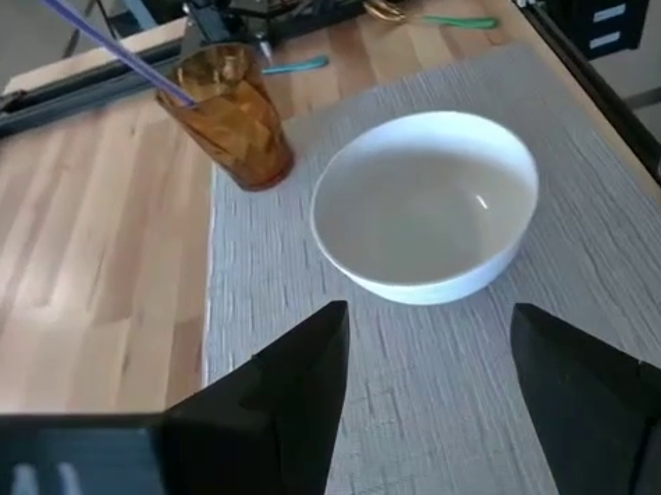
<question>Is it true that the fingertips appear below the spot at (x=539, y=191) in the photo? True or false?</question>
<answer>True.</answer>
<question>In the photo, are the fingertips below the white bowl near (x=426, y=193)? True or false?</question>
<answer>True.</answer>
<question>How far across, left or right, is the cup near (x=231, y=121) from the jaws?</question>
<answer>About 14.7 cm to the left, I think.</answer>
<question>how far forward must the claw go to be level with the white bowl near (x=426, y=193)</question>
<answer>27.3 cm.</answer>
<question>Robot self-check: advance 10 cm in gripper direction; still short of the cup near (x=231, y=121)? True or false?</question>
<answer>True.</answer>
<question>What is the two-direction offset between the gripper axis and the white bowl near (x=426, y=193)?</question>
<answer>It's 1.3 cm to the right and 3.0 cm down.</answer>
